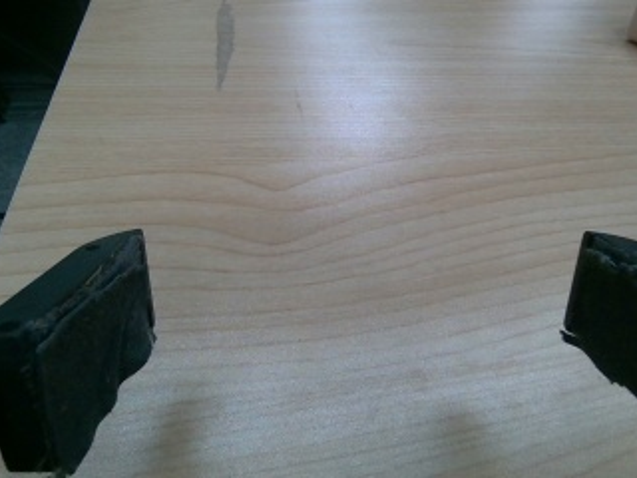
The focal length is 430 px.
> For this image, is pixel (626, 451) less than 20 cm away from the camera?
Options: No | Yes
Yes
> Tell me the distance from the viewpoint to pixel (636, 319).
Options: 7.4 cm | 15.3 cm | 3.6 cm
7.4 cm
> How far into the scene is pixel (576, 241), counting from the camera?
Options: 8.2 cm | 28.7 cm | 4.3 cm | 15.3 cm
15.3 cm
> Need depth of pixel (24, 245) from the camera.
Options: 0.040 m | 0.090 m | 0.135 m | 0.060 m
0.135 m
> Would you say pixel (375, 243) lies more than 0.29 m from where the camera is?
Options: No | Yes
No
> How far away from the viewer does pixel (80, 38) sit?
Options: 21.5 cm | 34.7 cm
21.5 cm
